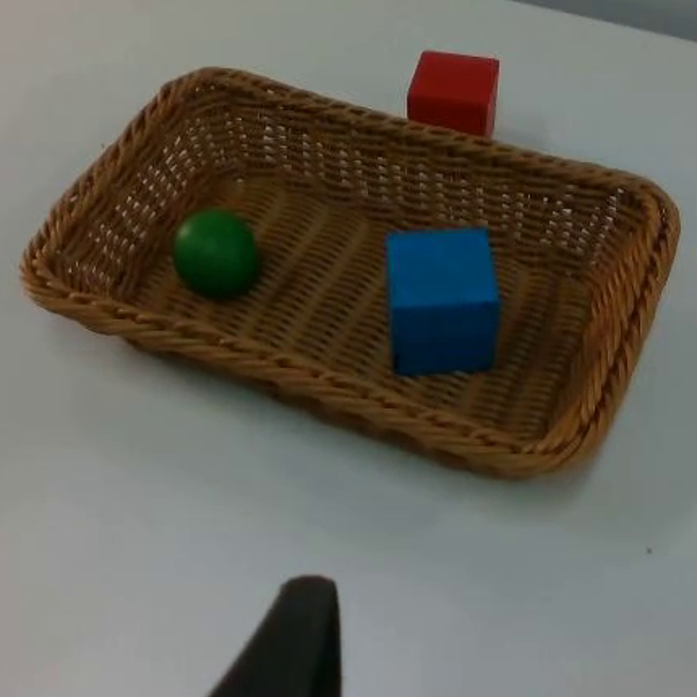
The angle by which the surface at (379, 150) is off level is 77°.
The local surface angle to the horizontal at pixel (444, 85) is 4°.
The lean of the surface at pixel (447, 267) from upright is 89°.
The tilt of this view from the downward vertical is 41°.
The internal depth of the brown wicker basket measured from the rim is 2 in.
